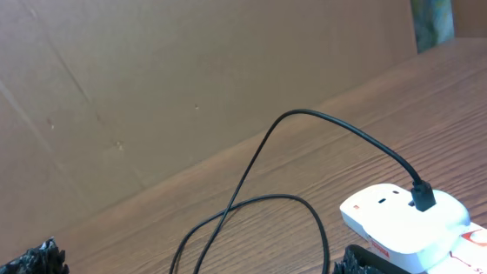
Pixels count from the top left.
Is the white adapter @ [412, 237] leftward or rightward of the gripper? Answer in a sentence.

To center on the white adapter @ [412, 237], the arm must translate right.

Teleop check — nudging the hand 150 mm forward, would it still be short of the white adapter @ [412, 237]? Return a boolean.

False

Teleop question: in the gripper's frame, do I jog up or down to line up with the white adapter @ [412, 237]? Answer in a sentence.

To aim directly at the white adapter @ [412, 237], the end effector must shift, in its own frame, down.

